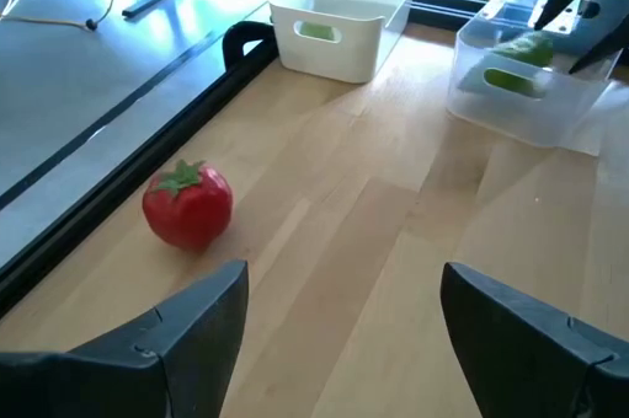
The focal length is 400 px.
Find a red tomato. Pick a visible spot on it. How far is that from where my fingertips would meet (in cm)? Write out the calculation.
Where the fingertips would meet: pixel (337, 283), depth ≈ 11.0 cm
Red tomato: pixel (188, 202), depth ≈ 29.2 cm
Forward = object depth − fingertip depth = 29.2 − 11.0 = 18.2 cm
Right of the fingertips ≈ -9.1 cm
Down from the fingertips ≈ -2.8 cm
Total distance = √(forward² + right² + down²) = √(18.2² + (-9.1)² + (-2.8)²) = 20.5 cm
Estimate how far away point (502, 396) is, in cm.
7.6
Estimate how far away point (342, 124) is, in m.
0.431
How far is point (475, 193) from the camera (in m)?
0.362
